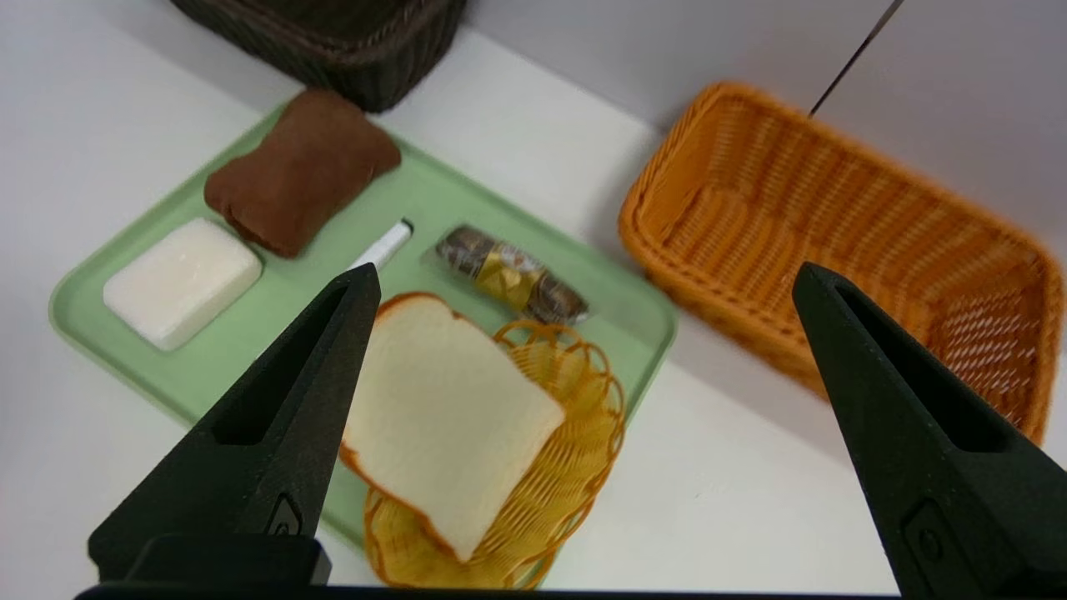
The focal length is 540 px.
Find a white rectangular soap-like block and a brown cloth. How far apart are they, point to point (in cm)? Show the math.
White rectangular soap-like block: at (179, 284), depth ≈ 35.9 cm
Brown cloth: at (283, 186), depth ≈ 36.3 cm
Offset in the image plane ≈ 9.5 cm
Depth offset = 36.3 - 35.9 = 0.4 cm
Straight-line distance = √(offset in the image plane² + depth offset²) = √(9.5² + 0.4²) = 9.5 cm
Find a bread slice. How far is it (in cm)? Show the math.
Position in the image: (453, 422)
Opposite edges: (378, 487), (498, 347)
Size in the image = √((498 - 378)² + (487 - 347)²) = 184 px
True size ≈ 9.9 cm
Distance from the camera = focal length · true size / size in the image = 540 · 9.9 / 184 = 29.1 cm
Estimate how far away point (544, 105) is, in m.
0.514
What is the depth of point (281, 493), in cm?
7.3
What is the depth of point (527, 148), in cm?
48.8
